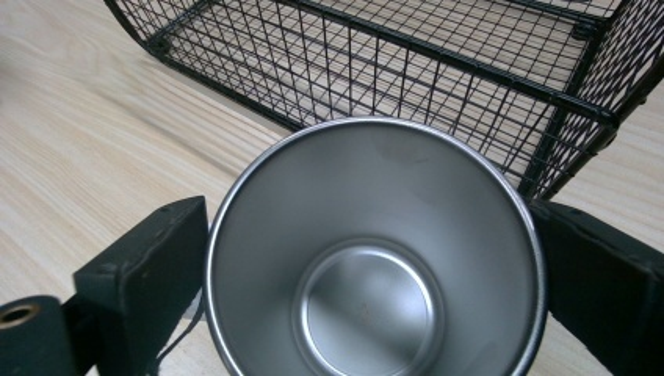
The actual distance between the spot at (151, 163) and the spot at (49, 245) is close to 7.8 centimetres.
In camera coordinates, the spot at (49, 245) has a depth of 21.2 centimetres.
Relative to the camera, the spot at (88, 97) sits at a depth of 27.7 centimetres.
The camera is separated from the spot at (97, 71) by 29.3 centimetres.
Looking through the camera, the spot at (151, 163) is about 23.6 centimetres away.
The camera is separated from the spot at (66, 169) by 24.1 centimetres.
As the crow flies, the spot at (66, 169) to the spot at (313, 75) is 19.1 centimetres.
